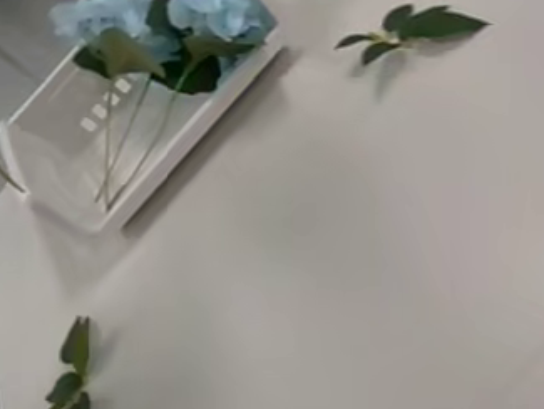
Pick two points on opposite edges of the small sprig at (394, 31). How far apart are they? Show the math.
True size ~ 13.1 cm
Edges: (337, 48), (461, 13)
Apparent size = sqrt((461 - 337)**2 + (48 - 13)**2) = 129 px
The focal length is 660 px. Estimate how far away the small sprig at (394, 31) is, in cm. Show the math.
Distance from the camera = focal length * true size / apparent size = 660 * 13.1 / 129 = 67.0 cm
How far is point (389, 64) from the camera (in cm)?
67.6
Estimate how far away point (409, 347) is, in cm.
48.2
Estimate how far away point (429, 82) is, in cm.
62.7
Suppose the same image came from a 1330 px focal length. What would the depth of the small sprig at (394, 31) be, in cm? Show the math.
Distance from the camera = focal length * true size / apparent size = 1330 * 13.1 / 129 = 135.1 cm
